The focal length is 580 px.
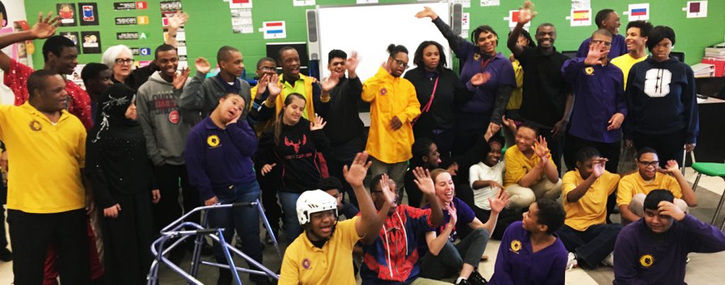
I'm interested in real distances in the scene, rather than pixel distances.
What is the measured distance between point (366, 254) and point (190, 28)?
5532mm

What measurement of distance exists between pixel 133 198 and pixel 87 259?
470mm

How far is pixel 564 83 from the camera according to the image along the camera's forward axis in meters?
4.77

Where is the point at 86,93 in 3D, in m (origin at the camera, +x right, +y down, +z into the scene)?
(-1.83, -0.32, 3.84)

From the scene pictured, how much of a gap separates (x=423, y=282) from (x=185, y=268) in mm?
1902

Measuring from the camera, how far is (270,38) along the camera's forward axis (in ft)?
25.7

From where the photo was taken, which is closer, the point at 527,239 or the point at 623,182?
the point at 527,239

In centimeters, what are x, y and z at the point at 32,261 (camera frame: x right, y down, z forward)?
(-184, 66, 324)

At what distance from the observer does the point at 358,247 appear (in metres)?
3.95

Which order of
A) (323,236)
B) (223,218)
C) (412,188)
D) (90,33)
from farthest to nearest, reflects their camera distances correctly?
(90,33)
(412,188)
(223,218)
(323,236)

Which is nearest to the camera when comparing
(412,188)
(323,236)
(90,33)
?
(323,236)

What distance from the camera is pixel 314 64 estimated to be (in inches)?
300

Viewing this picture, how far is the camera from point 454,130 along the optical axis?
16.0 ft

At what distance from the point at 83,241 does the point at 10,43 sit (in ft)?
4.11

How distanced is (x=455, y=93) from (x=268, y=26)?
3.81m

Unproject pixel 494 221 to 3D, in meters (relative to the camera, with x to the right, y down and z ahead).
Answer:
(0.85, 0.51, 3.75)

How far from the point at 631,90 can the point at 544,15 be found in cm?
350

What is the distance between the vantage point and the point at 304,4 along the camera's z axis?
7742mm

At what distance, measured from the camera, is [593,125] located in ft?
15.1

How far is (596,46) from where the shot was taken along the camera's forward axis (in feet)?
14.7

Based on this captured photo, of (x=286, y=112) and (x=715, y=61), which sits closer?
(x=286, y=112)

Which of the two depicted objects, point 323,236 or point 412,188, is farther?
point 412,188

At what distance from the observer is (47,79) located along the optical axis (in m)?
3.09
